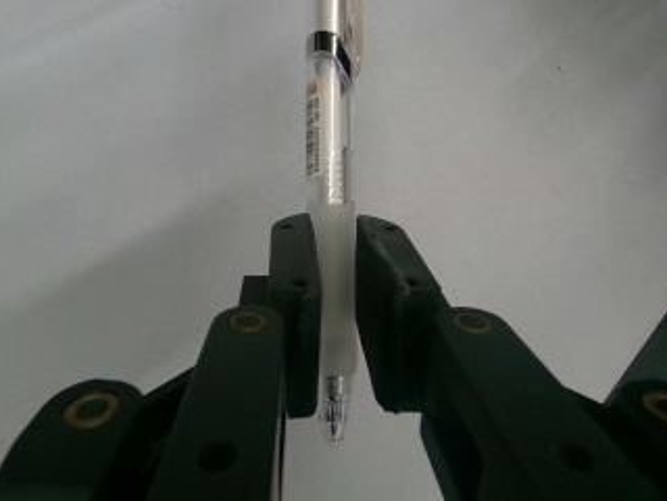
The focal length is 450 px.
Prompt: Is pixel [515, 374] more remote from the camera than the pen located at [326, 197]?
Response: no

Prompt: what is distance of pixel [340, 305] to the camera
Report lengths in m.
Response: approximately 0.099 m

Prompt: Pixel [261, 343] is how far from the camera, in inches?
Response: approximately 2.6 in

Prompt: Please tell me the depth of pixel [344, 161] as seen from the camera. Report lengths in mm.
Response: approximately 100 mm

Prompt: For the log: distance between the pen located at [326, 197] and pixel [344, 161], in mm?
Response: approximately 9 mm

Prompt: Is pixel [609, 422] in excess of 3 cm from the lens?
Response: yes

